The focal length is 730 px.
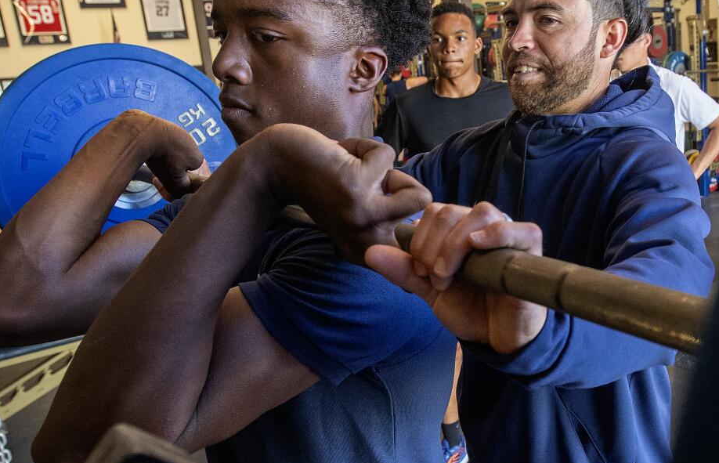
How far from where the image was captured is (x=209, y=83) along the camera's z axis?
6.05 feet

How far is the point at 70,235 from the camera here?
132 centimetres

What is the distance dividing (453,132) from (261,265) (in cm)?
190

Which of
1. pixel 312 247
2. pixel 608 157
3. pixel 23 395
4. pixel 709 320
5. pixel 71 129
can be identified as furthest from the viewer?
pixel 23 395

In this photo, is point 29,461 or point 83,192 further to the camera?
point 29,461

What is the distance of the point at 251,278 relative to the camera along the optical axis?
1124mm

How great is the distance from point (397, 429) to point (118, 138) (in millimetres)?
799

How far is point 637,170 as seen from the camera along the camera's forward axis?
113cm

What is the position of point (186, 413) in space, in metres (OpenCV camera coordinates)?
(-0.17, 0.19, 0.80)

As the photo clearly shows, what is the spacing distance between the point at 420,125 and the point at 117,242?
1.65 meters

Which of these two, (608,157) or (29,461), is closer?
(608,157)

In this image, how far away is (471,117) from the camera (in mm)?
2839

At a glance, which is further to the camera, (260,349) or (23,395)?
(23,395)

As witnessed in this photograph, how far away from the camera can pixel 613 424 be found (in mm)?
1145

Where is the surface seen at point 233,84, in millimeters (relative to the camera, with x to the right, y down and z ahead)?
(-169, -208, 1118)

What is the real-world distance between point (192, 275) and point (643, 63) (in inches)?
71.1

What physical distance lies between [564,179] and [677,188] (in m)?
0.23

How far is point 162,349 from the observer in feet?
2.50

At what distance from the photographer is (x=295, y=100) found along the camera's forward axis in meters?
1.10

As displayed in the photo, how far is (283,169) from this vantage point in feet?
2.36

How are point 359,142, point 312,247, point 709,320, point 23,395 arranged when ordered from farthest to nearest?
point 23,395
point 312,247
point 359,142
point 709,320

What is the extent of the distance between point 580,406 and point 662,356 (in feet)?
1.21

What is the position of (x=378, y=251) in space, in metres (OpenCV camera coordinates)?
(0.02, 0.02, 0.63)
